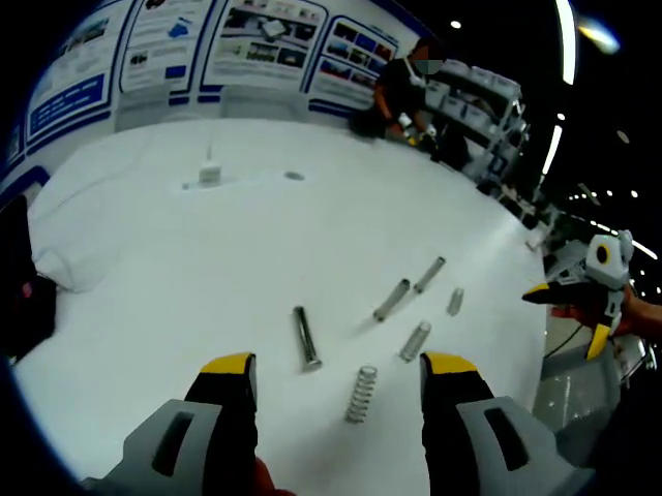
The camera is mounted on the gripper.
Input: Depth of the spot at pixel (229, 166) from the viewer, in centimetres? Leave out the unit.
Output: 37.4
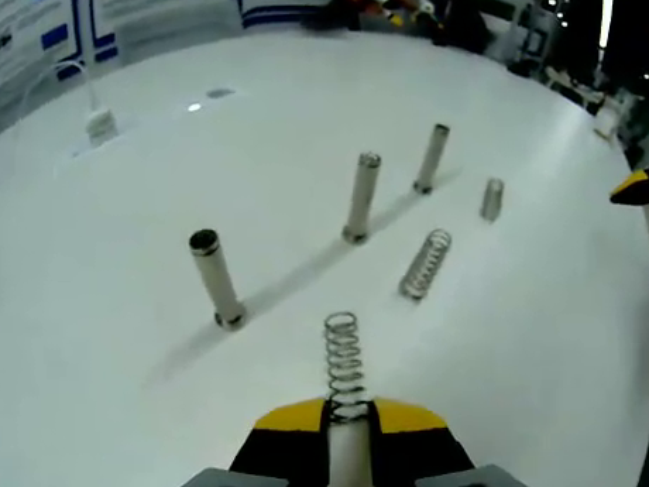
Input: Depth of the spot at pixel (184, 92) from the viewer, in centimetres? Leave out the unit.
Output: 37.9
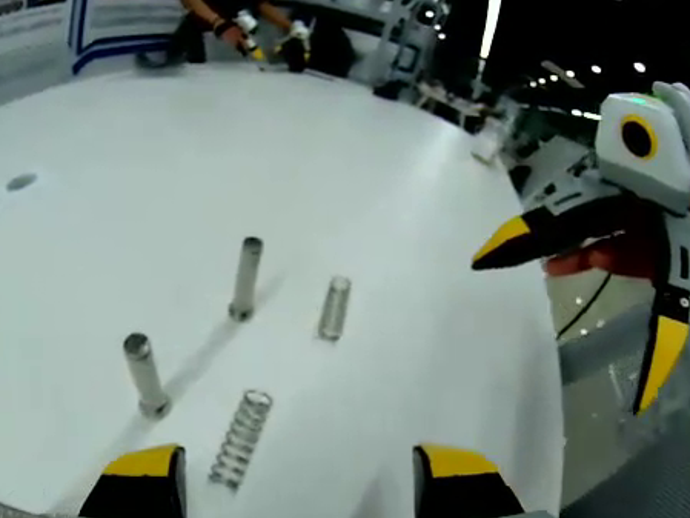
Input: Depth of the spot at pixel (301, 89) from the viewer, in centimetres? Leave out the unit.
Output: 90.6
